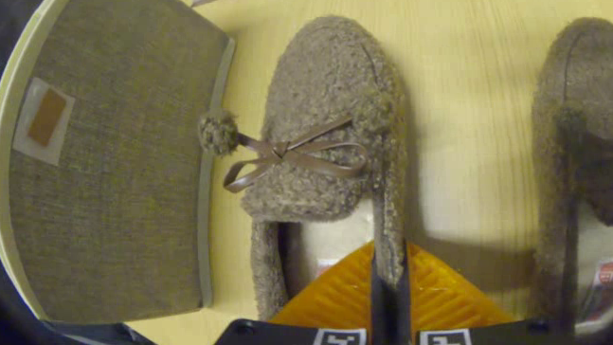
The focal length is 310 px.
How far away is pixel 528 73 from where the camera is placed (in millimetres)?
165

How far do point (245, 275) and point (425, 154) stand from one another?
0.554 feet

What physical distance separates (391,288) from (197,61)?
233 mm

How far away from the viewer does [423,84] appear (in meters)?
0.197

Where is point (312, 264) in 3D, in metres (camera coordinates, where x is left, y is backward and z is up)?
(0.000, -0.167, -0.058)

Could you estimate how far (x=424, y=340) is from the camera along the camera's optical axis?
69mm

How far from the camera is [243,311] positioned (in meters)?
0.226

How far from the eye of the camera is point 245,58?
10.37 inches

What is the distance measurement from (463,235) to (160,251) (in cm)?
20.6

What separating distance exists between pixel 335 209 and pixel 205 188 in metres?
0.158

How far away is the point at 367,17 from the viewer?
0.227 m

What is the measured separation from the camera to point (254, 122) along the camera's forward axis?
243 mm

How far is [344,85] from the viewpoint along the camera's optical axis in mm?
142

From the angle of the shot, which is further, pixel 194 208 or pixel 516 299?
pixel 194 208

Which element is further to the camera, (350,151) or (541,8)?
(541,8)

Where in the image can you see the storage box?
(105, 154)

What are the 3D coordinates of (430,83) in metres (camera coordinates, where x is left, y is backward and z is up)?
(-0.085, -0.195, 0.071)

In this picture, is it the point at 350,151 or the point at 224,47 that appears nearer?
the point at 350,151
